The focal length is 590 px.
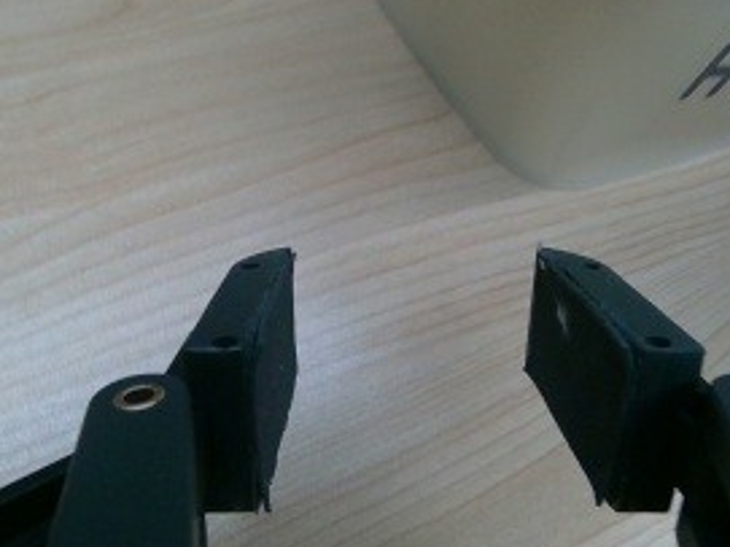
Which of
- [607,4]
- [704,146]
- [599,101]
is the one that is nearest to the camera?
[607,4]

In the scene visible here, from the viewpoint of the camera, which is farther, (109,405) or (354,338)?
(354,338)

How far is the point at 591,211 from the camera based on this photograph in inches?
7.85

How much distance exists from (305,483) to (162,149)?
0.372ft

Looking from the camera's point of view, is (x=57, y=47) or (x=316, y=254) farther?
(x=57, y=47)

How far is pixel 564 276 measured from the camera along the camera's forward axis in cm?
9.2

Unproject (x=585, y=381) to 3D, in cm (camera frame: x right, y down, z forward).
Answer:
(3.2, 1.5, 8.4)

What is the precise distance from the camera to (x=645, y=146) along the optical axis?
0.20m

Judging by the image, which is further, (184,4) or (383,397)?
(184,4)

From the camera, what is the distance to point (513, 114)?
191 millimetres

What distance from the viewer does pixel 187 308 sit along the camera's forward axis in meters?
0.16

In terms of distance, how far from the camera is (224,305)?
0.08m

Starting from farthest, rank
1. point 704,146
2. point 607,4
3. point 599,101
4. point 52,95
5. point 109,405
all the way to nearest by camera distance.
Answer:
1. point 704,146
2. point 52,95
3. point 599,101
4. point 607,4
5. point 109,405

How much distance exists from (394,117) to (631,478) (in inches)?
6.23

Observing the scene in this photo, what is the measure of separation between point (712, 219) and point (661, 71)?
6.9 cm

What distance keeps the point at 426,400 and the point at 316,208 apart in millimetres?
68

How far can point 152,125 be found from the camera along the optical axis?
191 mm

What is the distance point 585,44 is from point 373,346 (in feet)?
0.33

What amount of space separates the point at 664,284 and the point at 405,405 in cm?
9.6

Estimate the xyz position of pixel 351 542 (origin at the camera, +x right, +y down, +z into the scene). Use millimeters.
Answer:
(-3, 61, 133)

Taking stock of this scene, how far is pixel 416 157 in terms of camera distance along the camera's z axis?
0.20m

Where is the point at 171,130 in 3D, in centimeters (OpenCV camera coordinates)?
(-6.4, -4.7, 19.1)

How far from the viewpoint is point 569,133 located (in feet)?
0.60
